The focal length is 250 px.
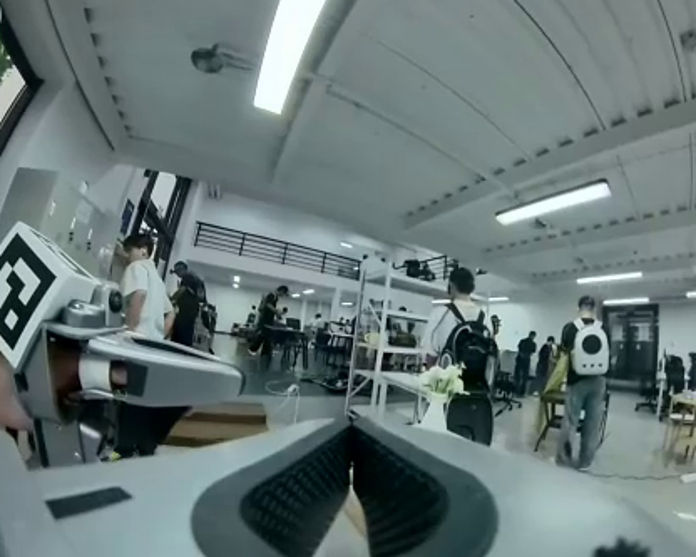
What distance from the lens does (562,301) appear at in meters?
4.16

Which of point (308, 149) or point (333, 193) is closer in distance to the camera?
point (308, 149)

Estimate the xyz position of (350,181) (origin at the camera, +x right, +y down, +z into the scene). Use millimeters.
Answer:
(25, -1157, 2897)

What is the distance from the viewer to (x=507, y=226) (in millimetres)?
3310

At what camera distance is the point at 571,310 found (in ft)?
13.07

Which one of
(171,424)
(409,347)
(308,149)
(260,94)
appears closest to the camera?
(171,424)

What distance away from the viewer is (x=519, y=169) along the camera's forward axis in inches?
82.24

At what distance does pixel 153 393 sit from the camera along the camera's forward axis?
4.51 inches

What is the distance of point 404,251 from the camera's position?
193.34 inches

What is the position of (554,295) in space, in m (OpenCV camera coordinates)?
(4.327, 0.302, 4.333)

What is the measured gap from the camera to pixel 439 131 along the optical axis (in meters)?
1.96

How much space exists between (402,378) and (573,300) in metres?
4.35

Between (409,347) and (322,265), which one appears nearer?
(409,347)

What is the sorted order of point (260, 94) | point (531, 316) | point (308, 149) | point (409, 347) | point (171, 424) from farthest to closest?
point (531, 316), point (409, 347), point (308, 149), point (260, 94), point (171, 424)

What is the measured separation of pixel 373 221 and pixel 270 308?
2483mm

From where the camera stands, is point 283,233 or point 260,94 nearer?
point 260,94

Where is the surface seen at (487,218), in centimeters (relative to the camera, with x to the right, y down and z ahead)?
(195.5, -86.9, 321.3)

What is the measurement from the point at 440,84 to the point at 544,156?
4.020 feet

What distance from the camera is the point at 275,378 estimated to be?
3.57 metres

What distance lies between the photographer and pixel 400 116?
1.87 metres

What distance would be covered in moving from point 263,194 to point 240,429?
103.11 inches

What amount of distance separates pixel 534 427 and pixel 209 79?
546.9cm

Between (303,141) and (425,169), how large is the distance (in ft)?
4.23
